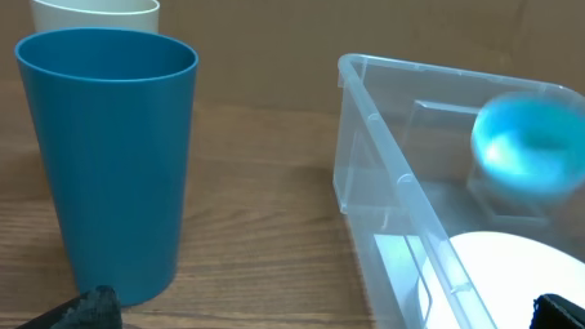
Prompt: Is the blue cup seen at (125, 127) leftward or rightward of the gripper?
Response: left

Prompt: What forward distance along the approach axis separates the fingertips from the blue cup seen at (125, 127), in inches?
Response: 4.9 inches

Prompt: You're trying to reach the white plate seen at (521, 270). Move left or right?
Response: right

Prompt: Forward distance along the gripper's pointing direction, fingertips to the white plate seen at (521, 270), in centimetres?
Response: 20.0 centimetres

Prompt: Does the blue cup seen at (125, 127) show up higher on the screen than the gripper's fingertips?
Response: yes

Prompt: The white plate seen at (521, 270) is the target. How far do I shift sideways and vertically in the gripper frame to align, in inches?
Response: right by 6.3 inches and down by 6.4 inches

